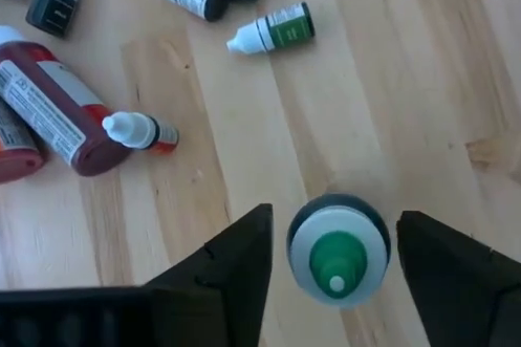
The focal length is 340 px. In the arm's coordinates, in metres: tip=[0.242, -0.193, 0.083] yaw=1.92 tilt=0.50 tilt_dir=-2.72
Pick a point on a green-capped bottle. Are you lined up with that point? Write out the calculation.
Green-capped bottle: pixel (335, 258)
Going straight down, the gripper lands at: (339, 220)
Offset right in the image: about -0.002 m
Offset up in the image: about -0.009 m
Image right, in the arm's axes = (cos(yaw), sin(yaw)) = (cos(1.92), sin(1.92)) = (-0.342, 0.940)
Image up, in the arm's axes = (-sin(yaw), cos(yaw)) = (-0.940, -0.342)
Move = offset right * image right + offset up * image up = -0.002 * (-0.342, 0.940) + (-0.009) * (-0.940, -0.342) = (0.009, 0.001) m
Target = tip + move = (0.242, -0.193) + (0.009, 0.001) = (0.251, -0.192) m
Length of the move = sqrt(0.009^2 + 0.001^2) = 0.009 m
Lined up (within 0.02 m)? 0.009 < 0.02, so yes
